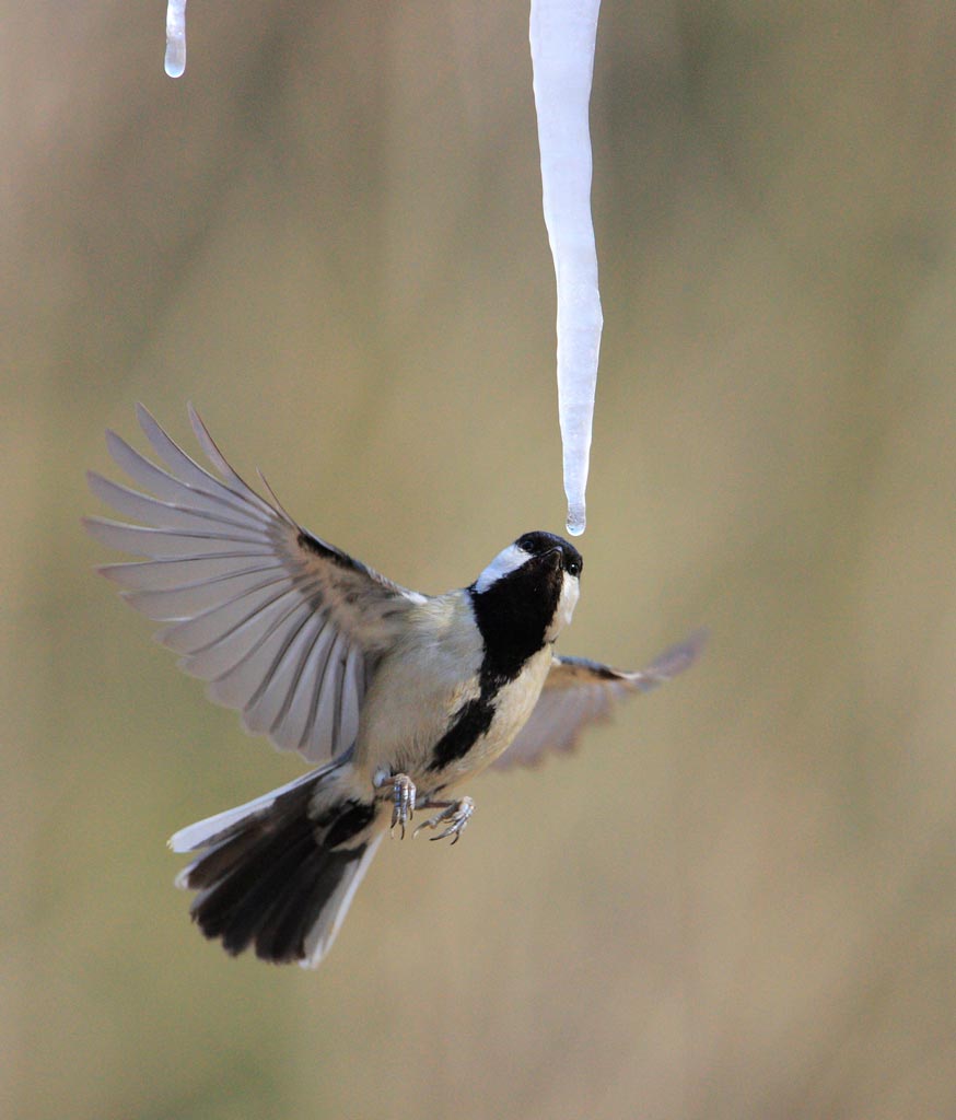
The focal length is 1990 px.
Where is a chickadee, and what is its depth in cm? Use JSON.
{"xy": [340, 685], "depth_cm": 49.7}
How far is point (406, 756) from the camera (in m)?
0.475
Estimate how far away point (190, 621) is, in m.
0.453
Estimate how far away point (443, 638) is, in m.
0.478
